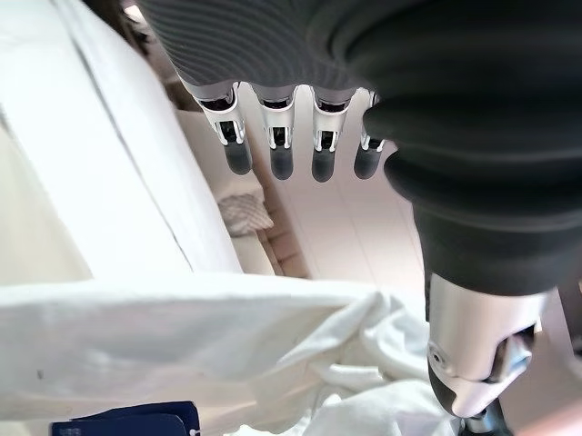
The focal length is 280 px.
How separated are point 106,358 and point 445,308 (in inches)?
5.23

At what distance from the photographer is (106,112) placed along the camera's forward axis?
816 millimetres

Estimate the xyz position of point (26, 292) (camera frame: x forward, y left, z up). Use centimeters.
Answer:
(11.0, 10.7, -2.2)

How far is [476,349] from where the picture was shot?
6.9cm

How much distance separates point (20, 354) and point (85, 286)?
36mm

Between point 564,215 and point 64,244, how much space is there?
656 millimetres

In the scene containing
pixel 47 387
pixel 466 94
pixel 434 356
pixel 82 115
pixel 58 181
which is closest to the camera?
pixel 466 94

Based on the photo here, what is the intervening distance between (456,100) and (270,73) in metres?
0.052

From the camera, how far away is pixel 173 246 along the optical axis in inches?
34.77

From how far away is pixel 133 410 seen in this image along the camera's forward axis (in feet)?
0.469

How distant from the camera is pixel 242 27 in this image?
0.065 meters

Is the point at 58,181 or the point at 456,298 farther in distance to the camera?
the point at 58,181

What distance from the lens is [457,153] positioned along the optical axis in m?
0.049

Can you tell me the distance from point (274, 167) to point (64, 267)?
503 mm

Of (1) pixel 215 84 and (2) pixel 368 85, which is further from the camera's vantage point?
(1) pixel 215 84

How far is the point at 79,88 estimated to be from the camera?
0.737m

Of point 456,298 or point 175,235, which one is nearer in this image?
point 456,298

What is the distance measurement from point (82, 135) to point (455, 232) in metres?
0.861

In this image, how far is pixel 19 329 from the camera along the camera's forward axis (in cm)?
10.5

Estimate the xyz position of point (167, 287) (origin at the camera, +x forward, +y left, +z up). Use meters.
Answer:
(0.116, 0.054, -0.021)

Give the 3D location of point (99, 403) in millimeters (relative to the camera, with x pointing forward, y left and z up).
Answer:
(128, 91, -77)

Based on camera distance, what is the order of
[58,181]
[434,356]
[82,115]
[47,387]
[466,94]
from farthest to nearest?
[82,115] > [58,181] > [47,387] > [434,356] > [466,94]

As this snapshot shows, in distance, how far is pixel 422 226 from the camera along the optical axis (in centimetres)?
6.5
